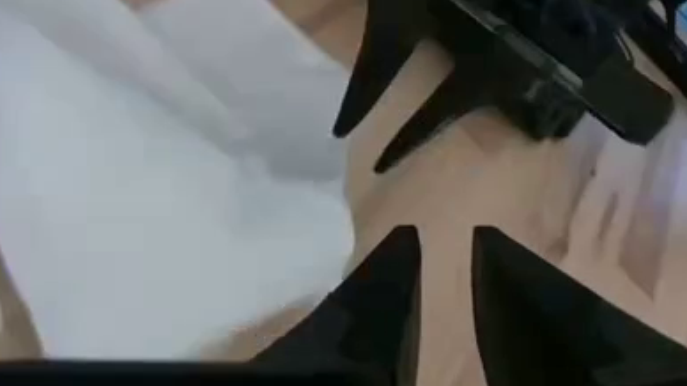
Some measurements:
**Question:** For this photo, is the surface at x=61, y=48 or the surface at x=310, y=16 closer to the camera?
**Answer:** surface at x=61, y=48

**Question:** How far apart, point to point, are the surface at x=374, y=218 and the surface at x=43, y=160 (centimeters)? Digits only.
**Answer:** 17.7

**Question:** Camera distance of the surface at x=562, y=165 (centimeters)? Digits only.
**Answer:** 47.3

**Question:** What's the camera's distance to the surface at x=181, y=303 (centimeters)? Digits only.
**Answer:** 26.8

